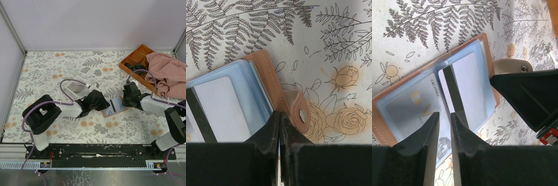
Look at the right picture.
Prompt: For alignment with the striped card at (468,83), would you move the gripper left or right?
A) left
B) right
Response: B

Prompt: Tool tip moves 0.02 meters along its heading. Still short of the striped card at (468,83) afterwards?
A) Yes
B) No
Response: A

